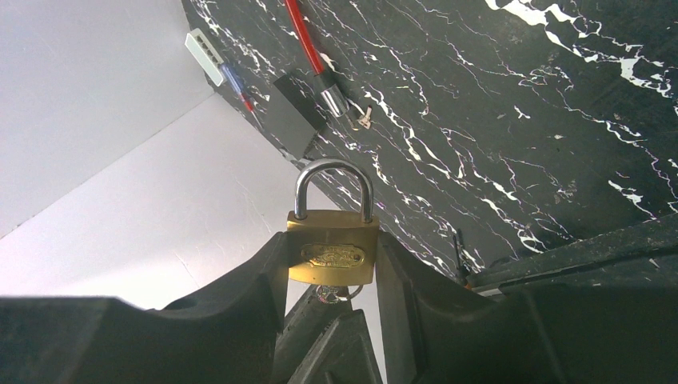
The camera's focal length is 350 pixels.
> what is distance of the point at [502, 180] to the camera
[cm] A rough figure will do. Write numbers in words.
thirty-six centimetres
> How far away does the point at [141, 88] sit from the point where this was shot? [cm] A rough figure will do. Write numbers in words.
seventy-two centimetres
> Can you tell me which is farther away, the point at [633, 83] or the point at [363, 270]?
the point at [633, 83]
> Please determine how far apart the point at [363, 270] and the point at [125, 36] are. [cm] A rough figure will do. Write numbers in words.
sixty-eight centimetres
> Depth estimate for the point at [253, 161], please. [cm] A rough figure will do. Write numbers in words.
eighty-five centimetres
> What's the camera's distance to the point at [104, 290]? [cm] A rough figure will do. Write numbers in words.
seventy-one centimetres
